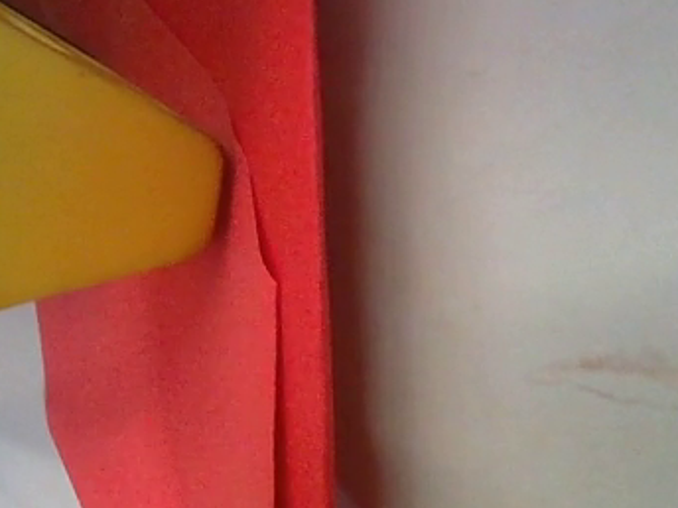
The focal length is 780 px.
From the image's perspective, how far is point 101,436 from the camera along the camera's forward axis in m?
0.138

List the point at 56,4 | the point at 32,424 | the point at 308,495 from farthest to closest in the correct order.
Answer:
the point at 32,424
the point at 56,4
the point at 308,495

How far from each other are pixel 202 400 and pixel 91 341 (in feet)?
0.116

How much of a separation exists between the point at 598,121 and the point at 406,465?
0.044 m

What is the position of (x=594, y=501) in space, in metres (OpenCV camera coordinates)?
(0.025, 0.025, 0.078)

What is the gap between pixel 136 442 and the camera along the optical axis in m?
0.130

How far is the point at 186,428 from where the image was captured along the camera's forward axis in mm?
117

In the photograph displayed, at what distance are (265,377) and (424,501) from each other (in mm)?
26

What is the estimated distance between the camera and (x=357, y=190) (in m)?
0.094

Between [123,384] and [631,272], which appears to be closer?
[631,272]

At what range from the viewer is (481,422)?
0.280 feet

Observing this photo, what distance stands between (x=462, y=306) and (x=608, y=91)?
0.026 meters

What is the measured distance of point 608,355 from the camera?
2.98 inches

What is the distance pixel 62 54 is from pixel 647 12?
55 mm

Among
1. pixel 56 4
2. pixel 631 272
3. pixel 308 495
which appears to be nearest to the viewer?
pixel 631 272

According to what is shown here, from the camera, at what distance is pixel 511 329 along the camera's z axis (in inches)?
3.24

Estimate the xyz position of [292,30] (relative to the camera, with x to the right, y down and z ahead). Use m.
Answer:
(-0.005, -0.025, 0.090)

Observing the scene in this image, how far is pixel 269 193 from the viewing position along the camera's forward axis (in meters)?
0.096

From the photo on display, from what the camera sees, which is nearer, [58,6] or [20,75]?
[20,75]

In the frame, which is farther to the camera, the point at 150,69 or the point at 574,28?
the point at 150,69

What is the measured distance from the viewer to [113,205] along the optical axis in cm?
8.9

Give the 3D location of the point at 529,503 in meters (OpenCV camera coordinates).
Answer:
(0.020, 0.027, 0.082)
